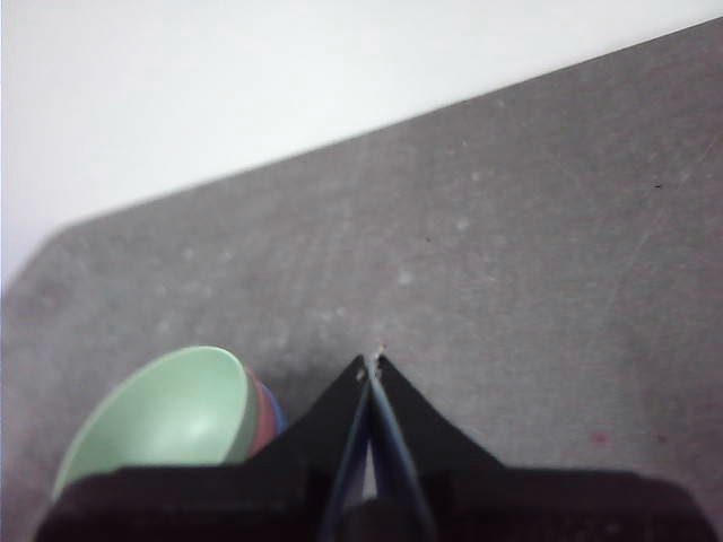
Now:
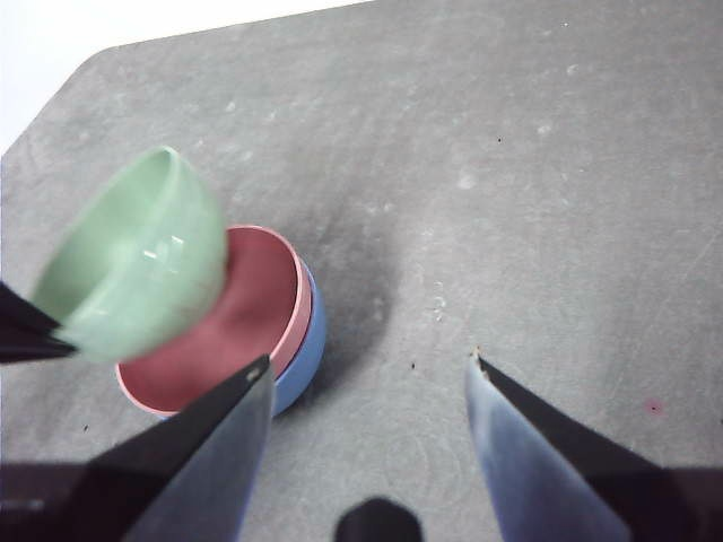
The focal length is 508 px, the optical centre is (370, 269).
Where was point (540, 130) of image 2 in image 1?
[459, 226]
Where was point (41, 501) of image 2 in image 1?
on the gripper
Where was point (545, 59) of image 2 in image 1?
[453, 172]
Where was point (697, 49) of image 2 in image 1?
[571, 144]
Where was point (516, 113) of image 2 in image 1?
[437, 216]
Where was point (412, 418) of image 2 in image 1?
hidden
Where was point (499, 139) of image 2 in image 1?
[428, 239]
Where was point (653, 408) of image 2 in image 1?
[599, 439]
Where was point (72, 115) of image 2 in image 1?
[38, 286]
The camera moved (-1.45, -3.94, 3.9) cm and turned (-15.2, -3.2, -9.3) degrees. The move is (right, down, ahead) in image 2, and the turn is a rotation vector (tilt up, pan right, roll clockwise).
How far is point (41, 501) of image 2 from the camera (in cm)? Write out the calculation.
In image 1: it moves with the camera, so can't triangulate
Estimated depth ≈ 5.2 cm
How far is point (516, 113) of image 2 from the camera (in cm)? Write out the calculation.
In image 1: (437, 216)
Lens distortion: small
Corrected for the turn = (437, 216) rotated by (15.2, 3.2, 9.3) degrees = (491, 87)
Parallax in y = 87 − 113 = -26 px
Pixels from centre = 87 − 269 = -182 px
Depth = (focal length × move down − pixels from centre × move ahead) / parallax = (508 × (-3.94) − (-182) × 3.9) / (-26) = (-2001.52 − (-709.8)) / (-26) = -1291.72 / (-26) = 49.7 cm
